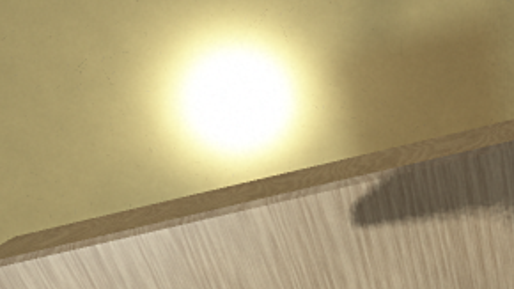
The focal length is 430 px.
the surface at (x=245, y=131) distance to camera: 85cm.
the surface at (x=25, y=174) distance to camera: 98cm.
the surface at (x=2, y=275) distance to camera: 18cm.
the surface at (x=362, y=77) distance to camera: 76cm.
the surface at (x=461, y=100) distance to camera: 72cm.
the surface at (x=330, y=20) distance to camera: 75cm.
